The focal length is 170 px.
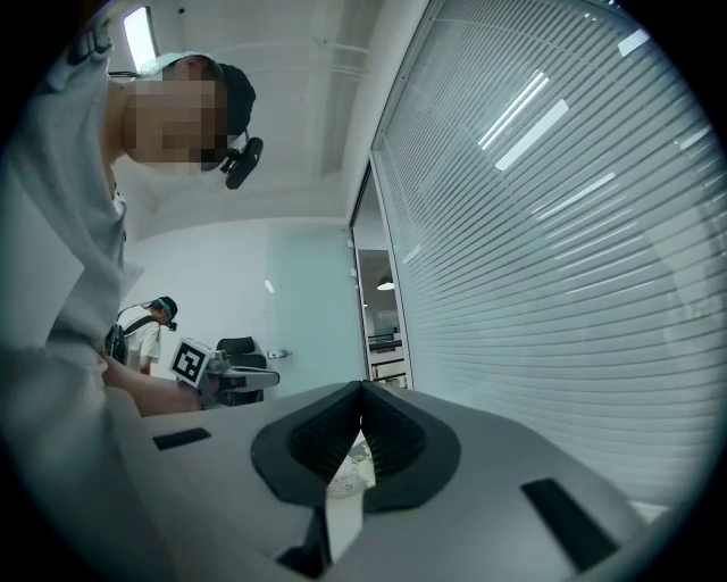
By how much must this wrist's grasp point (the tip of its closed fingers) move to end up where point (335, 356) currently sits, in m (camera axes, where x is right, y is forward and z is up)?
(-0.274, 1.431, -0.538)

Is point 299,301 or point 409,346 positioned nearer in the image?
point 409,346

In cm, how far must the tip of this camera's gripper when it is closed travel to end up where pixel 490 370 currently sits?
45.1

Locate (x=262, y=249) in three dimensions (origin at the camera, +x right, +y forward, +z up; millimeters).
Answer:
(-1084, 1622, 463)

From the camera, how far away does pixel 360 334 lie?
5.396 ft

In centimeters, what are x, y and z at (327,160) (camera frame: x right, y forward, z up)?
(-55.4, 210.9, 193.8)

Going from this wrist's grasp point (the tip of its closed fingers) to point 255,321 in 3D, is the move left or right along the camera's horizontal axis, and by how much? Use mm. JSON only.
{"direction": "left", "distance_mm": 1034}

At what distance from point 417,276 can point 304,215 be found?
1.830 metres

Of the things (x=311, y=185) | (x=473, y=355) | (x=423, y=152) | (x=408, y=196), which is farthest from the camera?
(x=311, y=185)

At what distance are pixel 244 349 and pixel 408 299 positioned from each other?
1467 millimetres

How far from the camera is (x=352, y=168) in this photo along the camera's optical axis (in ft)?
5.159

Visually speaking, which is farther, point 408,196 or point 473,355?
point 408,196

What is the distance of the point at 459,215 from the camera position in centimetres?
45.6

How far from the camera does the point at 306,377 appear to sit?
1.425 metres

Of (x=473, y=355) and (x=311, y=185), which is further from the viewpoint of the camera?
(x=311, y=185)

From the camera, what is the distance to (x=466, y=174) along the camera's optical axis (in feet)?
1.317

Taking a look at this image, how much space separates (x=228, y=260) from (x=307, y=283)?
0.904m

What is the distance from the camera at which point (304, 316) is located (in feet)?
5.116

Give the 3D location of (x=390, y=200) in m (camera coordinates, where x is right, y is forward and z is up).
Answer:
(0.136, 0.875, 0.513)

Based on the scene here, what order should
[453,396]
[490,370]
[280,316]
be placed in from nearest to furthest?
1. [490,370]
2. [453,396]
3. [280,316]

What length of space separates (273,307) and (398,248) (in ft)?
4.255

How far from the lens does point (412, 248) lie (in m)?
0.706

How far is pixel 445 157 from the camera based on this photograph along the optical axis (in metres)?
0.463

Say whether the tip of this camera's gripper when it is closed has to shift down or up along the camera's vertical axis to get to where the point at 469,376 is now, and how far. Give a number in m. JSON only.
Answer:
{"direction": "down", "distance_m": 0.194}

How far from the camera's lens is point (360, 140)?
124.2cm

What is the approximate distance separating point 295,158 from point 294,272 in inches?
68.89

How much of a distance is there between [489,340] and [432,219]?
17.52 inches
